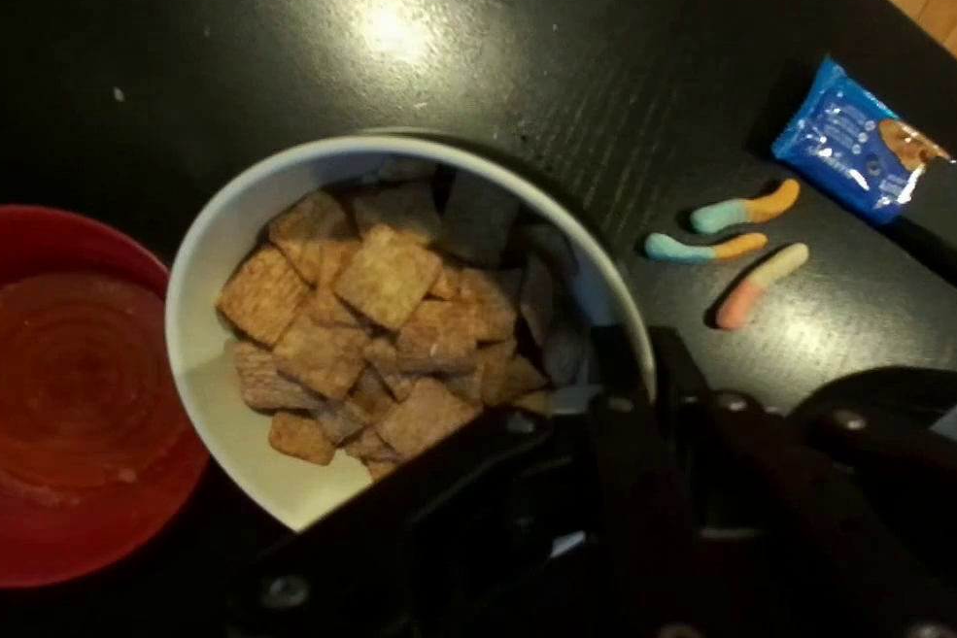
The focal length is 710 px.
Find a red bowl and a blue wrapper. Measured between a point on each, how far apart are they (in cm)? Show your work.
Red bowl: pixel (50, 396), depth ≈ 27.1 cm
Blue wrapper: pixel (873, 153), depth ≈ 32.3 cm
Offset across the image ≈ 35.5 cm
Depth offset = 32.3 − 27.1 = 5.2 cm
Distance = √(offset across the image² + depth offset²) = √(35.5² + 5.2²) = 35.9 cm
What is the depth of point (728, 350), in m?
0.33
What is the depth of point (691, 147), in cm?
32.1
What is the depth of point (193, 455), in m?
0.26
